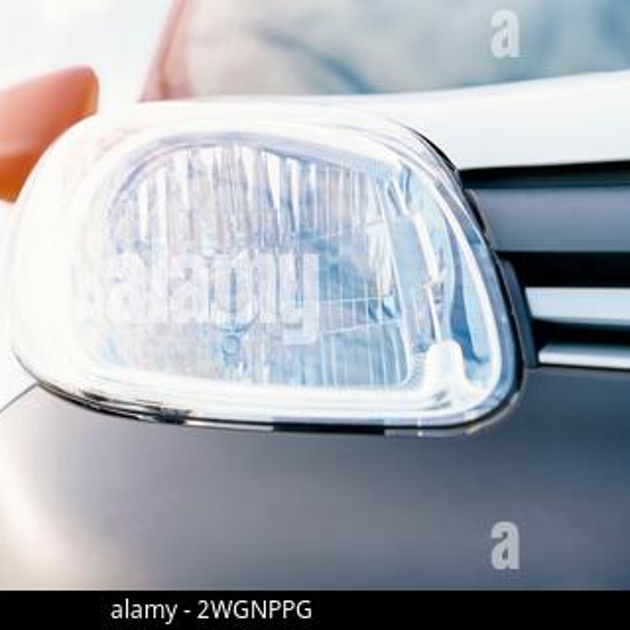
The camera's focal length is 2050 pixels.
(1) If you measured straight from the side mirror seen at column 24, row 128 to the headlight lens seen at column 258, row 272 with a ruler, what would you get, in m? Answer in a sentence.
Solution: The side mirror seen at column 24, row 128 and the headlight lens seen at column 258, row 272 are 0.63 m apart.
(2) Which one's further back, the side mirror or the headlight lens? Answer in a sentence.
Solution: For the side mirror versus the headlight lens, the deeper object is the side mirror.
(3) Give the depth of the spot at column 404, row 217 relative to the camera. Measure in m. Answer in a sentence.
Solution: The range from the camera to the spot at column 404, row 217 is 1.77 m.
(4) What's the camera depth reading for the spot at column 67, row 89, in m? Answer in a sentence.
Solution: The spot at column 67, row 89 is at a depth of 2.31 m.
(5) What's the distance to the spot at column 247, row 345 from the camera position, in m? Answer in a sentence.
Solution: The spot at column 247, row 345 lies at roughly 1.74 m from the camera.
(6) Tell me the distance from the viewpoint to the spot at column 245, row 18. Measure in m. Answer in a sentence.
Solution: The spot at column 245, row 18 appears at a camera distance of 2.45 m.
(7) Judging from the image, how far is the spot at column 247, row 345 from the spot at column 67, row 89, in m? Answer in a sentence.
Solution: Measured in 3D, the distance from the spot at column 247, row 345 to the spot at column 67, row 89 is 0.66 m.
